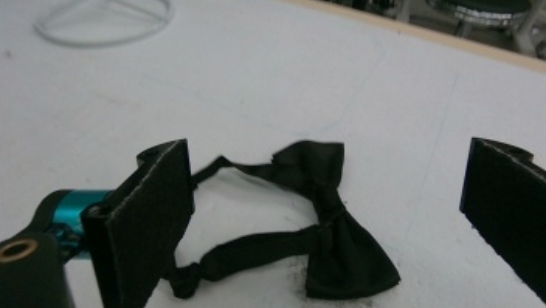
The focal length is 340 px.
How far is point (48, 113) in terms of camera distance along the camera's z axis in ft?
0.856

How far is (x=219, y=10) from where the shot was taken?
1.279 ft

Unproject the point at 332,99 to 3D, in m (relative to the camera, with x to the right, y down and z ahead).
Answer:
(0.050, -0.045, 0.275)

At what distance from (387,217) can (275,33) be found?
235mm

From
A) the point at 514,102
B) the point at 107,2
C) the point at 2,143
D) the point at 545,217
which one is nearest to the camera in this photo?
the point at 545,217

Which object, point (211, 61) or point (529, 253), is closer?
point (529, 253)

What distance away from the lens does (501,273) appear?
17.5cm

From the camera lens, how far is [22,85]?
0.285 metres

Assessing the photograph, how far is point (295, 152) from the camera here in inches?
8.38

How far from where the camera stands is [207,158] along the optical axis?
230 mm

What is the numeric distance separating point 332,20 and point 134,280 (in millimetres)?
364

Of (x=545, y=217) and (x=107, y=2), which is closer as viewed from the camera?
(x=545, y=217)

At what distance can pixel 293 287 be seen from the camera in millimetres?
171

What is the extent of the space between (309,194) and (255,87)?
12.1 centimetres

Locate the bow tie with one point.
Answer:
(328,229)

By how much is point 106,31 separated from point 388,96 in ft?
0.948

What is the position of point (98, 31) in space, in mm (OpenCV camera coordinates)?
(-178, -126, 350)

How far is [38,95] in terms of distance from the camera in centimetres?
27.7
